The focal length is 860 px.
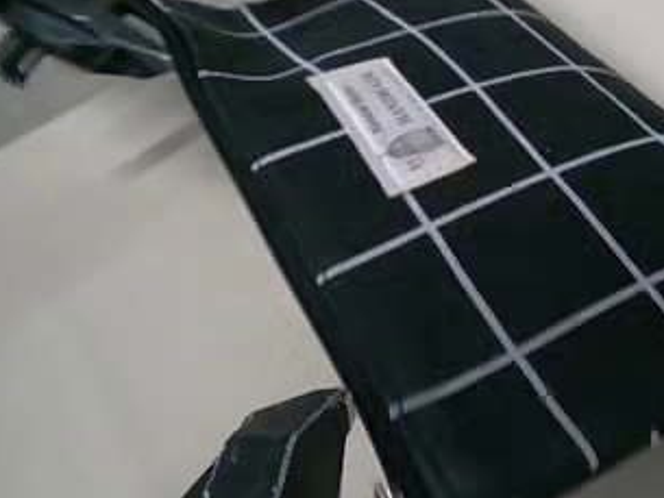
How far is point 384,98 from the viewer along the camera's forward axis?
0.845 ft

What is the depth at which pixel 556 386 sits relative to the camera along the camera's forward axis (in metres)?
0.17

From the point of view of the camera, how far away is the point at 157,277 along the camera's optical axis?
0.29 meters

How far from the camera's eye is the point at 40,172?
358mm

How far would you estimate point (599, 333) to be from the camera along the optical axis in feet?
0.58

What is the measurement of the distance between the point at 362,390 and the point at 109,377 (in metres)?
0.11

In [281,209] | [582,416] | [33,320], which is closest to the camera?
[582,416]

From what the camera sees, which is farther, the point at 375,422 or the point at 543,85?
the point at 543,85

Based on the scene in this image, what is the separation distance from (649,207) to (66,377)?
17.7 cm

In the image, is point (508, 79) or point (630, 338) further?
point (508, 79)

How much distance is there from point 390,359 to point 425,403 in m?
0.01

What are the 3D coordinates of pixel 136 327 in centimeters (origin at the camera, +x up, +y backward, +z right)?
(-2.5, -27.5, -5.9)

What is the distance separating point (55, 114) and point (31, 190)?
4.8 centimetres

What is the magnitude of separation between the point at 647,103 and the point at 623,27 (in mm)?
65

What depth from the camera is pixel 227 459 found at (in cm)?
7.8

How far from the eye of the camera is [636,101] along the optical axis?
0.25 metres

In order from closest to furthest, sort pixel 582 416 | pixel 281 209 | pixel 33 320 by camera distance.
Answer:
pixel 582 416
pixel 281 209
pixel 33 320

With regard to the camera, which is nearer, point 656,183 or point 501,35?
point 656,183

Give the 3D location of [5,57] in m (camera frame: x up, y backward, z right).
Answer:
(0.071, -0.349, -0.120)

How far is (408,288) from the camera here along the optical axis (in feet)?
0.65

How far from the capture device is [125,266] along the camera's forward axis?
29.8cm

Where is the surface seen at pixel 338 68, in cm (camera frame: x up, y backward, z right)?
(5.6, -27.5, 0.3)

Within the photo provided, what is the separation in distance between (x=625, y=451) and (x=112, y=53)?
0.25 metres
